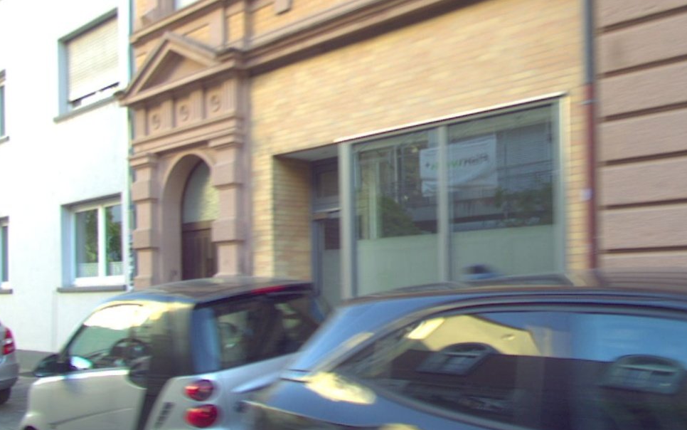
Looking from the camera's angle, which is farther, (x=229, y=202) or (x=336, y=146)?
(x=229, y=202)

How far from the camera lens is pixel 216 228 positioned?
32.4 ft

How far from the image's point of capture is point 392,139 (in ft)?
24.5

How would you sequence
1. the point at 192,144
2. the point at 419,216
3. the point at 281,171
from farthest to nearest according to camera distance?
the point at 419,216 > the point at 192,144 > the point at 281,171

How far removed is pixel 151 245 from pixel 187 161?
4.10 ft

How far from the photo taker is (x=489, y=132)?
7.21m

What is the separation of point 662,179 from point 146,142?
24.2ft

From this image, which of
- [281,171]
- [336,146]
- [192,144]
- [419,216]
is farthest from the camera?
[419,216]

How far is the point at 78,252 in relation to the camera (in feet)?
42.2

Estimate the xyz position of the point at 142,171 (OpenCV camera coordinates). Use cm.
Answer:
(-284, -58, 1048)

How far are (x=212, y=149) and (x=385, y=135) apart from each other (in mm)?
3009

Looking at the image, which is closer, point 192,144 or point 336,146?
point 336,146

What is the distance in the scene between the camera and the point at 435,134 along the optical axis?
7.37m

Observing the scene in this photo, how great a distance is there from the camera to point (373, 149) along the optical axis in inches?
319

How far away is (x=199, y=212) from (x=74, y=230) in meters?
3.61

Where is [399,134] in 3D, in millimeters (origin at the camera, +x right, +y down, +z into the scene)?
(569, -770, 7196)

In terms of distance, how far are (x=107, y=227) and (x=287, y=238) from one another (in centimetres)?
470

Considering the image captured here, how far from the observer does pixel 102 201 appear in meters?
12.1

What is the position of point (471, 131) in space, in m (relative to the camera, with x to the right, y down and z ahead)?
(1.30, -0.81, 7.20)

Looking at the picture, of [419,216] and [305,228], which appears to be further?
[419,216]

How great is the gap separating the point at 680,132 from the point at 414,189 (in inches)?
268

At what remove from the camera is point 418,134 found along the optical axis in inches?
289

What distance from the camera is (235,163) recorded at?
891 cm
